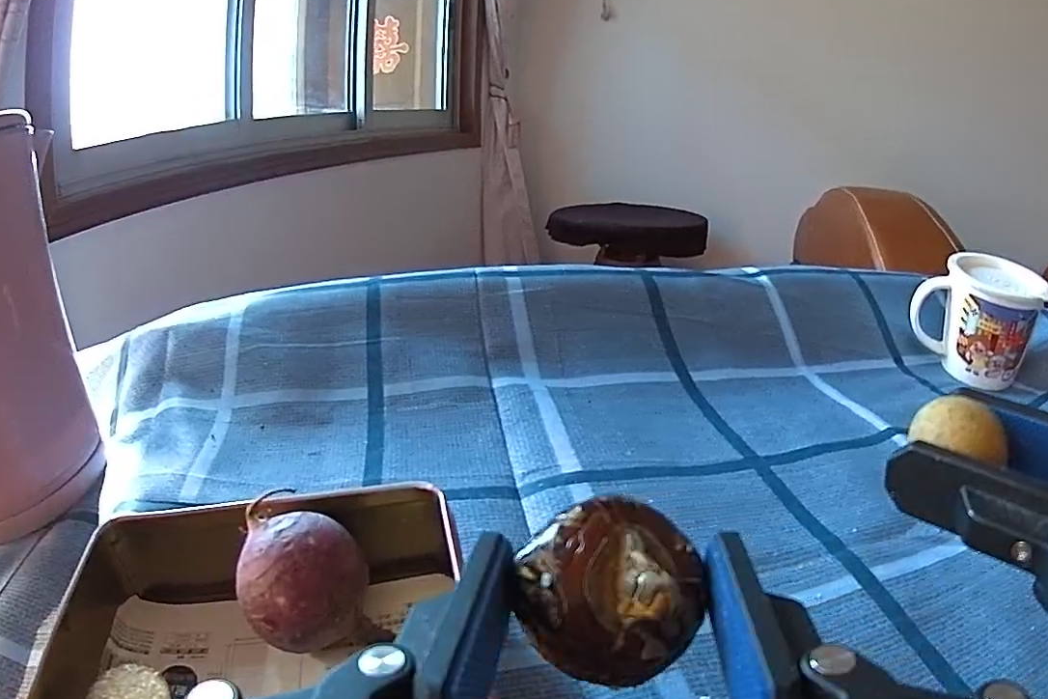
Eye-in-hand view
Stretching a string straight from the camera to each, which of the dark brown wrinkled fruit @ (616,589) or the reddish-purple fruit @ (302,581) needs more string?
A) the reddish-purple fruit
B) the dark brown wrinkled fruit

A)

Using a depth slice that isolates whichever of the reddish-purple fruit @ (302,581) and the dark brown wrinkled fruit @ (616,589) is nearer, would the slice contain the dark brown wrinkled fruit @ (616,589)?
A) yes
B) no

A)

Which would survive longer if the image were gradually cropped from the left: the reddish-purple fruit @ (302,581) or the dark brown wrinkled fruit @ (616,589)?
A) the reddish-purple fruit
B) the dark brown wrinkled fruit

B)

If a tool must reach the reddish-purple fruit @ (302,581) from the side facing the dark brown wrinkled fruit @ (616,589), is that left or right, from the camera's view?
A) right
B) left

A)

